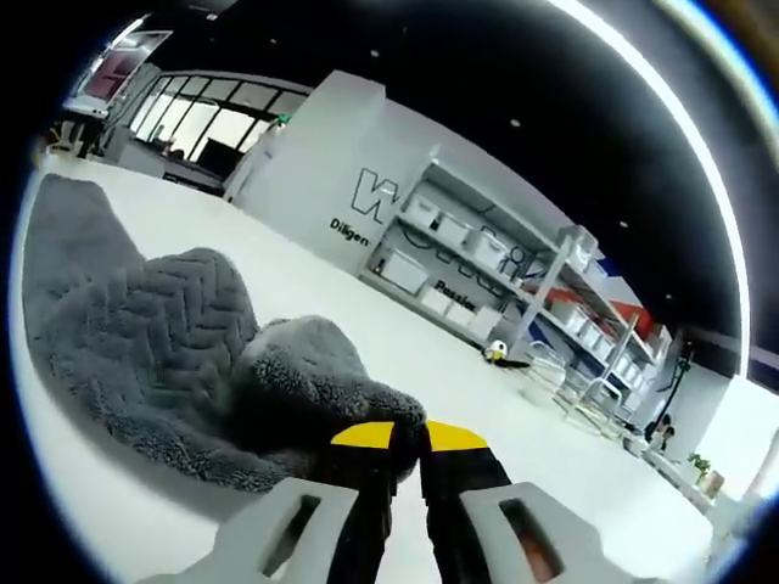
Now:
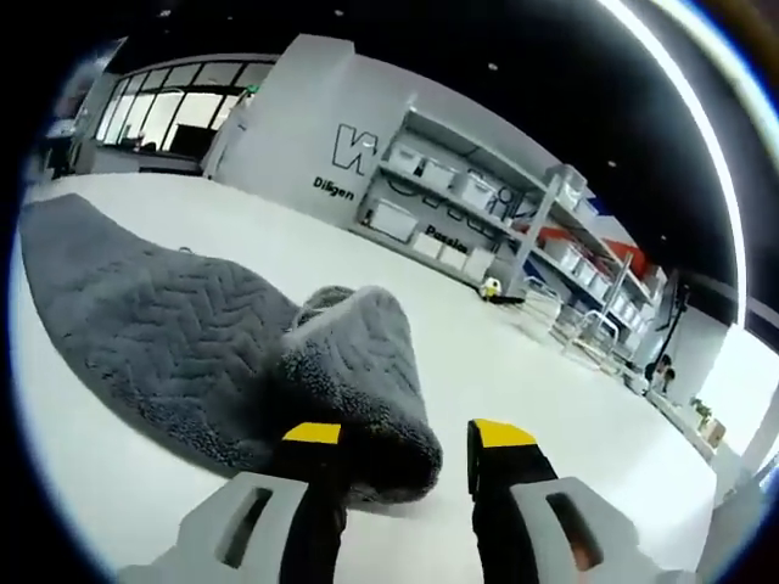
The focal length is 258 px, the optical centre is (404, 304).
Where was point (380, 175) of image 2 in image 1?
[396, 225]
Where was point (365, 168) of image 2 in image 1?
[383, 216]
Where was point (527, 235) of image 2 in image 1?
[535, 296]
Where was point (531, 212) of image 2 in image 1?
[541, 273]
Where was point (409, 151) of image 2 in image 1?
[427, 204]
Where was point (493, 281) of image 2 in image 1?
[499, 344]
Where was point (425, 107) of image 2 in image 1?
[446, 161]
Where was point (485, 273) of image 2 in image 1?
[490, 332]
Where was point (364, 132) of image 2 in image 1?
[385, 178]
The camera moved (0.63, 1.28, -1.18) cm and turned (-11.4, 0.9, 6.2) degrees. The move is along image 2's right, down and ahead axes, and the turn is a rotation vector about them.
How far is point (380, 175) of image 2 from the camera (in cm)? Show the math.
In image 1: (396, 225)
Lens distortion: too large to triangulate
Depth ≈ 236.5 cm
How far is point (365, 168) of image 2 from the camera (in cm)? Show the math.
In image 1: (383, 216)
Lens distortion: too large to triangulate
Depth ≈ 234.3 cm
